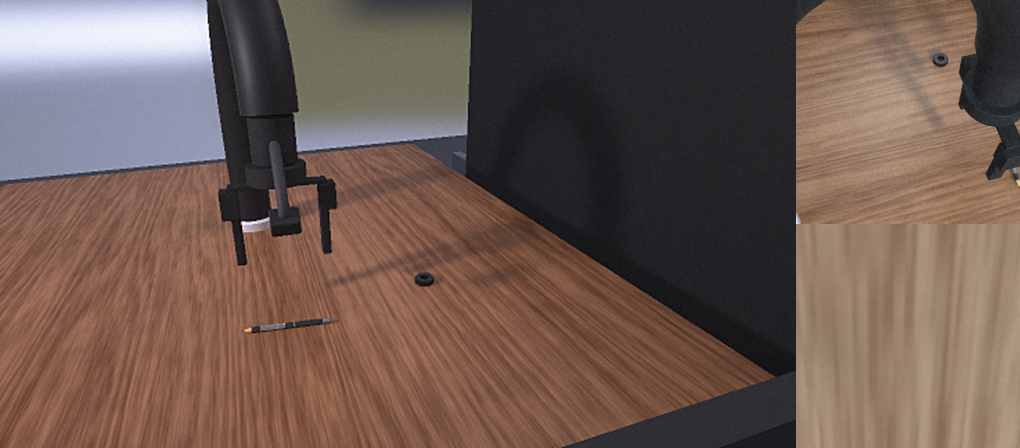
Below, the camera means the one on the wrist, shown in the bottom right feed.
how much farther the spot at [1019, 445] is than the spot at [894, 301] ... 43 mm
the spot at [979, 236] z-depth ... 168 mm
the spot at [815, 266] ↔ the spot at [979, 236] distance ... 54 mm
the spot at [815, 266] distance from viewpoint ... 166 mm
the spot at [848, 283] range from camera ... 171 mm
